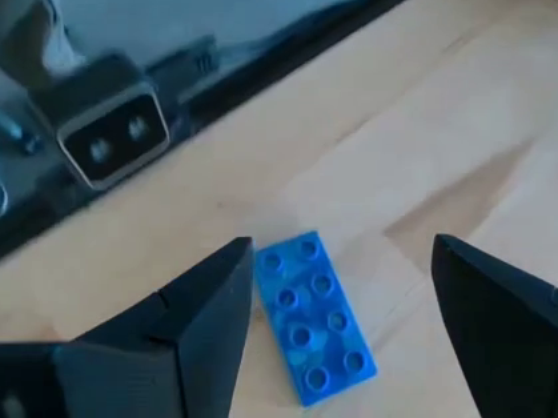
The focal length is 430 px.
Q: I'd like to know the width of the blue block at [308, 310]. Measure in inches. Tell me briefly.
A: Close to 1.3 inches.
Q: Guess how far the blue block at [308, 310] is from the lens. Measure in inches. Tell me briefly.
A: It's 6.9 inches away.
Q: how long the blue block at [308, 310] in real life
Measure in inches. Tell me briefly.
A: Estimated 2.5 inches.
